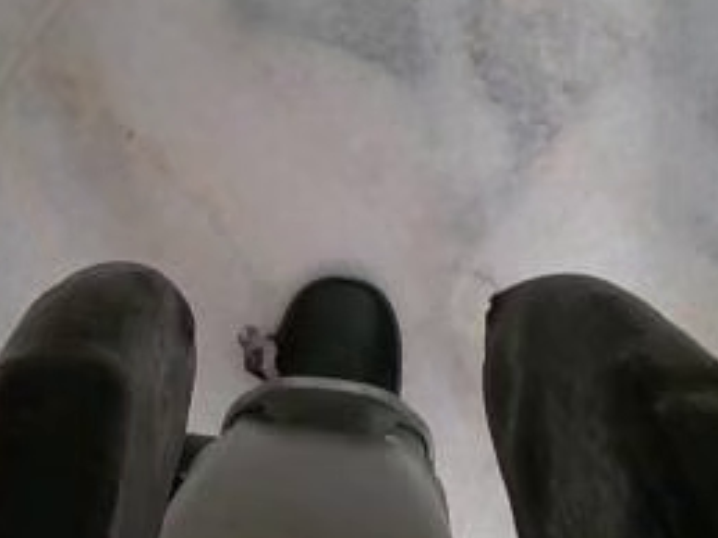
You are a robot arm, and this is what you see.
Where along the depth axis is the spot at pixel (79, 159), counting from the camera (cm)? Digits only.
62.0
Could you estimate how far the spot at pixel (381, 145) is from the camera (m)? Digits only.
0.628
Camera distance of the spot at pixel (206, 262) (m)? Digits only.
0.627
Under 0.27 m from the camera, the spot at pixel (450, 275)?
nope
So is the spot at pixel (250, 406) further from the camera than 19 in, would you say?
nope
